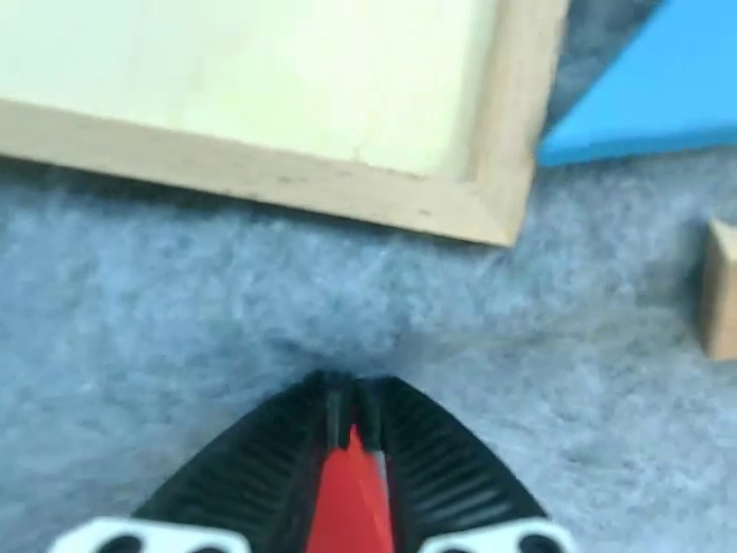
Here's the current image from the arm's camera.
- What's the depth to pixel column 191, row 88? Measure in cm.
- Roughly 10.2 centimetres.
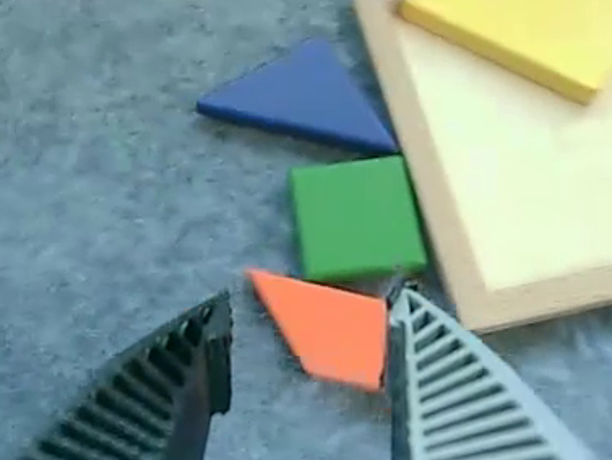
- What's the depth to pixel column 437, row 197? Measure in cm.
- Roughly 22.1 centimetres.
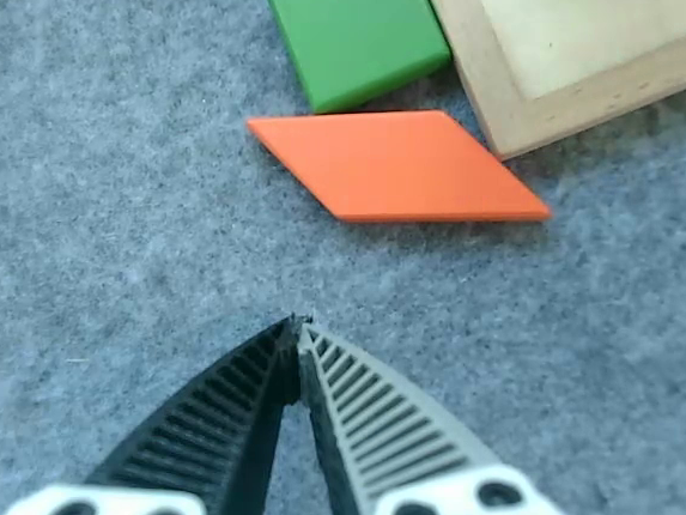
- What's the depth to pixel column 172, row 135? Measure in cm.
- Roughly 14.6 centimetres.
